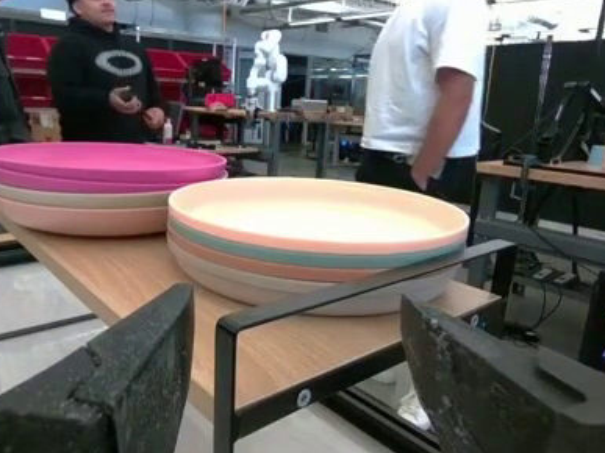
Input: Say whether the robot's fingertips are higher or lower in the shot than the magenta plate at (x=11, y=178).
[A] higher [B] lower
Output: [B]
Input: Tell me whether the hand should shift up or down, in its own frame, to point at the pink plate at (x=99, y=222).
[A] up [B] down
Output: [B]
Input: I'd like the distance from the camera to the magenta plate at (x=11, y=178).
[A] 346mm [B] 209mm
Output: [A]
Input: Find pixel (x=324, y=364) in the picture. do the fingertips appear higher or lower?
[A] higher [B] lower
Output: [A]
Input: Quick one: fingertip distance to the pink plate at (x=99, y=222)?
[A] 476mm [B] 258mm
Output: [B]
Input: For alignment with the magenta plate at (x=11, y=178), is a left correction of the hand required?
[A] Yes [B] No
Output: [A]
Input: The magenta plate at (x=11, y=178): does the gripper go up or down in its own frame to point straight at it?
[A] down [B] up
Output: [A]
